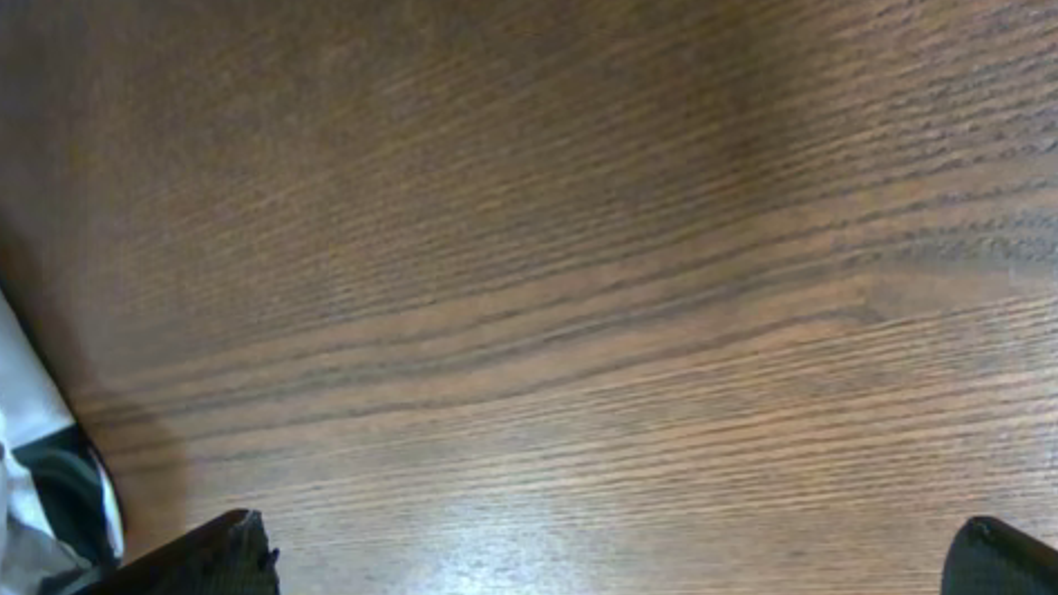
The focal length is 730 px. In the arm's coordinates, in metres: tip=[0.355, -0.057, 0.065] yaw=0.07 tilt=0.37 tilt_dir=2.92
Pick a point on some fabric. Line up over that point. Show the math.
Fabric: pixel (12, 522)
Spot straight below the gripper: (728, 344)
Error right in the image ≈ -0.254 m
Error up in the image ≈ -0.102 m
Image right, in the arm's axes = (cos(yaw), sin(yaw)) = (cos(0.07), sin(0.07)) = (0.998, 0.070)
Image up, in the arm's axes = (-sin(yaw), cos(yaw)) = (-0.070, 0.998)
Move = error right × image right + error up × image up = -0.254 × (0.998, 0.070) + (-0.102) × (-0.070, 0.998) = (-0.246, -0.120) m
Target = tip + move = (0.355, -0.057) + (-0.246, -0.120) = (0.109, -0.177) m
Length of the move = √((-0.246)² + (-0.120)²) = 0.274 m
Lined up before moving (within 0.02 m)? 0.274 ≥ 0.02, so no
